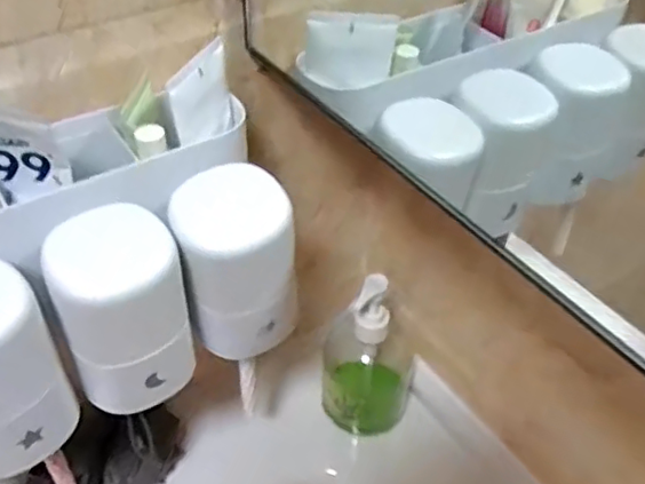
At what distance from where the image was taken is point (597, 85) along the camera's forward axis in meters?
0.49

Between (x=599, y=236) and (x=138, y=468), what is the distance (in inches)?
26.77

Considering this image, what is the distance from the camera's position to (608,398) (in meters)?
0.47

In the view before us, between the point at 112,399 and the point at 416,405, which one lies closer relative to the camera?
the point at 112,399

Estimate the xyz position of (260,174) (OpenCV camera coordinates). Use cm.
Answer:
(-3.6, -3.9, 39.5)

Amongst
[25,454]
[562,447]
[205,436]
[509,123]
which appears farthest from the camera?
[205,436]

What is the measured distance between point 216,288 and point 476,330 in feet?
0.85

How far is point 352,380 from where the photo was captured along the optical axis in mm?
637

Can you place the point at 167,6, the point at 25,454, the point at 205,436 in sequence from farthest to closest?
the point at 205,436 > the point at 167,6 > the point at 25,454

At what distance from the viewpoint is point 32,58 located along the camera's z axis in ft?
1.27

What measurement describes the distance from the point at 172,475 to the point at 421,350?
249mm

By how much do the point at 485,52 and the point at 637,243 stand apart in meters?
0.65

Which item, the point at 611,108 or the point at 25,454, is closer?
the point at 25,454

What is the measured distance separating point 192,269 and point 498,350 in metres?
0.28

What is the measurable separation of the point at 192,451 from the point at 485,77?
401 millimetres

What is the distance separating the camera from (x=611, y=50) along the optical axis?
0.52 m

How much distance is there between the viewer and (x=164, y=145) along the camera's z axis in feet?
1.30

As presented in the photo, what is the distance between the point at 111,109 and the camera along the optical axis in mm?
425

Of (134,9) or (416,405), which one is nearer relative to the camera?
(134,9)

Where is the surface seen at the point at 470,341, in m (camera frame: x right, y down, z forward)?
(0.124, 0.083, 0.581)

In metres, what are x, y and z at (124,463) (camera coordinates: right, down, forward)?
(-0.159, 0.178, 0.550)

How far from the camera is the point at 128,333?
1.215 ft

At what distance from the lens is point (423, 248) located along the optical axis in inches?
23.10
